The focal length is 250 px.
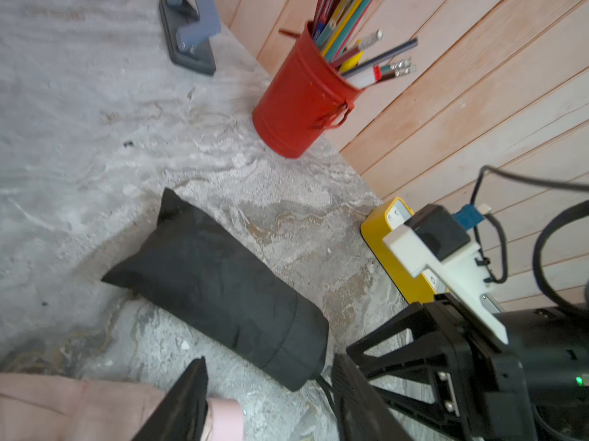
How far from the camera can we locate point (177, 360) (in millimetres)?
161

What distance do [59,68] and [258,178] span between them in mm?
199

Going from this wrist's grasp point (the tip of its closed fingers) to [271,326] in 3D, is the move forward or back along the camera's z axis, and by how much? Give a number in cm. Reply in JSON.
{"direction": "forward", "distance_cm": 8.2}

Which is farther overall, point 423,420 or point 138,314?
point 423,420

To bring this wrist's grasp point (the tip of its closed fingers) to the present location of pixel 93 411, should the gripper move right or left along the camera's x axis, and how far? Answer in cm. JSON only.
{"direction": "left", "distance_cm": 8.5}

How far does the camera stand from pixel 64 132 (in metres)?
0.176

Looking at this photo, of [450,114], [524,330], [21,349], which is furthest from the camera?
[450,114]

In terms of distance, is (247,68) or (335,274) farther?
(247,68)

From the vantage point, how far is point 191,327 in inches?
6.93

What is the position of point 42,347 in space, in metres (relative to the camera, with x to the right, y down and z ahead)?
(-0.141, 0.066, 0.123)

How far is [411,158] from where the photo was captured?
504 mm

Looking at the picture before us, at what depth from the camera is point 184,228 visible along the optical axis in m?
0.164

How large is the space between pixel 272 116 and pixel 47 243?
0.819ft

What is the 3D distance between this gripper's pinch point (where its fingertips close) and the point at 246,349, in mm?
86

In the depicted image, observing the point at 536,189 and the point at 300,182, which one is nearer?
the point at 300,182

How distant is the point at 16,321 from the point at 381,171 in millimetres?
549

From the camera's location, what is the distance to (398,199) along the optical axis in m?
0.415

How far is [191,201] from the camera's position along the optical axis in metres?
0.221

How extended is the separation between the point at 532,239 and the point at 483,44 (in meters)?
0.345

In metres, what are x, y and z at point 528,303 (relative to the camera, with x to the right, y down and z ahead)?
(0.499, 0.168, 0.586)

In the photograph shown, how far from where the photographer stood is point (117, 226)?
17.3 centimetres

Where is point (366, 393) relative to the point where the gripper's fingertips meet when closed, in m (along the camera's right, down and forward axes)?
(0.030, -0.005, -0.020)

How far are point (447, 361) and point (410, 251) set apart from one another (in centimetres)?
6.9

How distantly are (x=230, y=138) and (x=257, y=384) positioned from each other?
9.40 inches

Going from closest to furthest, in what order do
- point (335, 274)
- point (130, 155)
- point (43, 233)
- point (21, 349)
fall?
point (21, 349), point (43, 233), point (130, 155), point (335, 274)

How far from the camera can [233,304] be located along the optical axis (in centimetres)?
16.4

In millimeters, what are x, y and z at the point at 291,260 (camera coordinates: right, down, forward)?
(-5, 41, 268)
